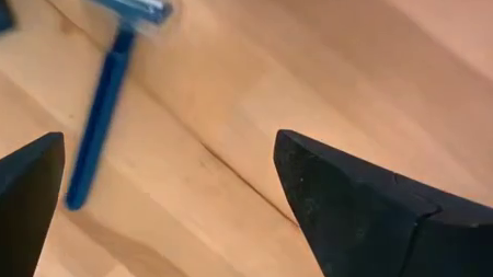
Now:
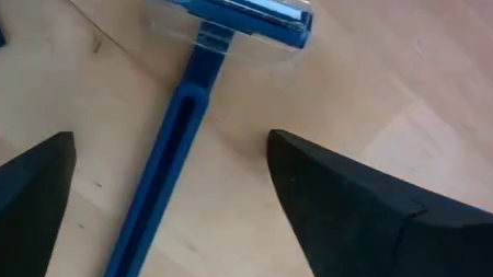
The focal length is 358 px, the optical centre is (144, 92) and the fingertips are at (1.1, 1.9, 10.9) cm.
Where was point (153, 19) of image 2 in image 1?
[93, 11]
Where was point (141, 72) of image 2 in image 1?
[93, 46]
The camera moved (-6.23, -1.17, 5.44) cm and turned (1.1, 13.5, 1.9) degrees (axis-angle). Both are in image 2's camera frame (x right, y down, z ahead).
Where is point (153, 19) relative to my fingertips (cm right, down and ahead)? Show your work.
Same point in image 1: (93, 11)
Lens distortion: small
Corrected for the turn = (93, 11) rotated by (-1.1, -13.5, -1.9) degrees = (0, 16)
Parallax in x = 0 - 153 = -153 px
Pixels from centre = 0 - 144 = -144 px
Depth = (focal length * move right - pixels from centre * move ahead) / parallax = (358 * (-6.23) - (-144) * 5.44) / (-153) = (-2230.34 - (-783.36)) / (-153) = -1446.98 / (-153) = 9.5 cm
Right of the camera = (x - centre x) * depth / focal length = (153 - 144) * 9.5 / 358 = 0.2 cm
Down from the camera = (y - centre y) * depth / focal length = (19 - 92) * 9.5 / 358 = -1.9 cm
Offset = (right, down, depth) - fingertips = (0.2, -1.9, 9.5) - (1.1, 1.9, 10.9) = (-0.9, -3.8, -1.4) cm
Would the fingertips close on that exact spot? no
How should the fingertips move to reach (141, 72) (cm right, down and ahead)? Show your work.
Same point in image 1: (93, 46)
Lens distortion: small
Corrected for the turn = (93, 46) rotated by (-1.1, -13.5, -1.9) degrees = (1, 54)
Parallax in x = 1 - 141 = -140 px
Pixels from centre = 1 - 144 = -143 px
Depth = (focal length * move right - pixels from centre * move ahead) / parallax = (358 * (-6.23) - (-143) * 5.44) / (-140) = (-2230.34 - (-777.92)) / (-140) = -1452.42 / (-140) = 10.4 cm
Right of the camera = (x - centre x) * depth / focal length = (141 - 144) * 10.4 / 358 = -0.1 cm
Down from the camera = (y - centre y) * depth / focal length = (72 - 92) * 10.4 / 358 = -0.6 cm
Offset = (right, down, depth) - fingertips = (-0.1, -0.6, 10.4) - (1.1, 1.9, 10.9) = (-1.2, -2.5, -0.5) cm
Would the fingertips close on that exact spot? no
